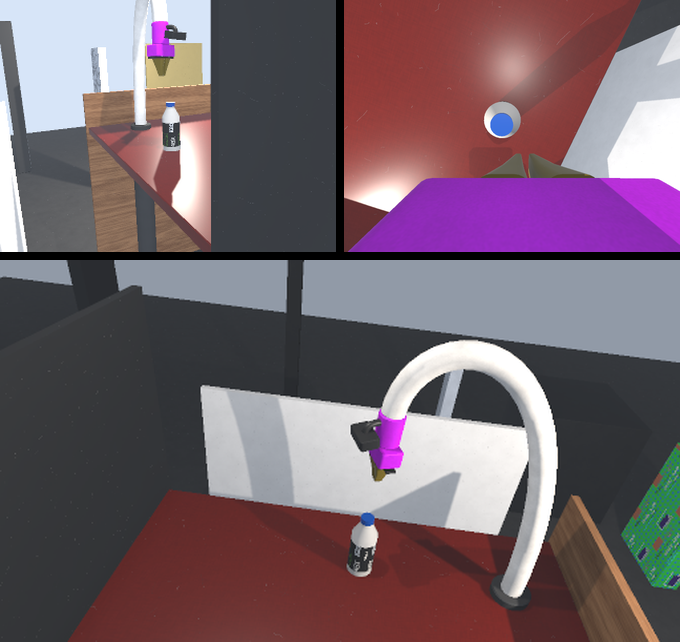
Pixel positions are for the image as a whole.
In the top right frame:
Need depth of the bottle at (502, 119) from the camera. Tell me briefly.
Close to 19.7 centimeters.
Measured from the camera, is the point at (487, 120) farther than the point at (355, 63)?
No
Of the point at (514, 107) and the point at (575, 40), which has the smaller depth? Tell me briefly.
It looks like the point at (514, 107) is nearer.
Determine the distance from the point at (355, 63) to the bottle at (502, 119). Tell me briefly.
Somewhere around 36.8 centimeters.
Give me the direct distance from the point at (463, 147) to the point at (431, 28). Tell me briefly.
roughly 26.4 centimeters
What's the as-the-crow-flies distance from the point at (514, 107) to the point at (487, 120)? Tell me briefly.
About 4.8 centimeters.
